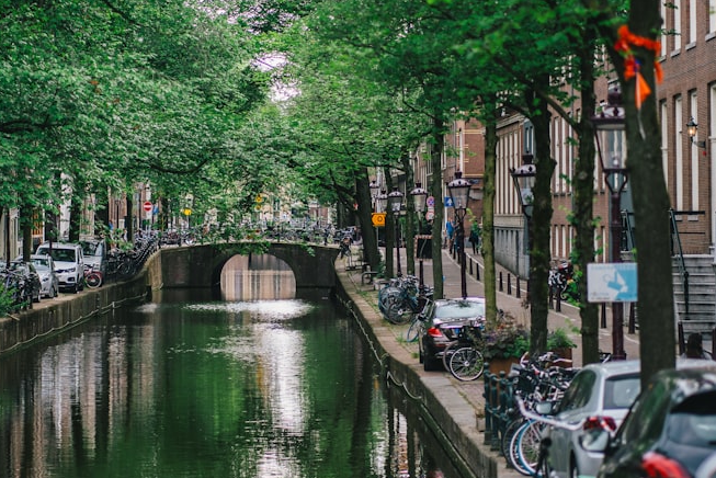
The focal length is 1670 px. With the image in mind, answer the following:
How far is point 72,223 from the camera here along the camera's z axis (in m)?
62.6

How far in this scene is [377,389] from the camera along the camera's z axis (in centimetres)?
3457

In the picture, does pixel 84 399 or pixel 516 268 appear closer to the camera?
pixel 84 399

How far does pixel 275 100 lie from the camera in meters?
69.1

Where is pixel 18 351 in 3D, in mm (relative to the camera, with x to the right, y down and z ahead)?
(-8977, 2970, 43808)

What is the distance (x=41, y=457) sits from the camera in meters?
24.4

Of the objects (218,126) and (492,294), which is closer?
(492,294)

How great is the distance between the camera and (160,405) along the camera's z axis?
31.9 m

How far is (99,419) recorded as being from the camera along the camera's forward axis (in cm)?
2939

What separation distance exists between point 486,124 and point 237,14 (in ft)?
123

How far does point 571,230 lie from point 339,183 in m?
13.7

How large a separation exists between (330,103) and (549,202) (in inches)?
1293

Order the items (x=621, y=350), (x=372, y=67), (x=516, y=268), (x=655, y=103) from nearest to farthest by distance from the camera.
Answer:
1. (x=655, y=103)
2. (x=621, y=350)
3. (x=372, y=67)
4. (x=516, y=268)

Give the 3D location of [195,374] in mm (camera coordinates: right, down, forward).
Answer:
(-3779, 3154, 38750)

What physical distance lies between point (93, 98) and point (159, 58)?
1595cm

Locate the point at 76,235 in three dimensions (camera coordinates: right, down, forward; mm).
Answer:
(-10990, -149, 64751)

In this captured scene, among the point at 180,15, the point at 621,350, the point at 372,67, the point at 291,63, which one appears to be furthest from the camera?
the point at 291,63

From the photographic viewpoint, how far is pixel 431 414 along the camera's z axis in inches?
1092

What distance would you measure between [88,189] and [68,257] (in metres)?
21.7

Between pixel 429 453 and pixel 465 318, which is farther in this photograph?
pixel 465 318

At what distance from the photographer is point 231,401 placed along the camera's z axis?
32.6m

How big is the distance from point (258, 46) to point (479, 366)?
33.3m

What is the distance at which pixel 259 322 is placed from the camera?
6039cm
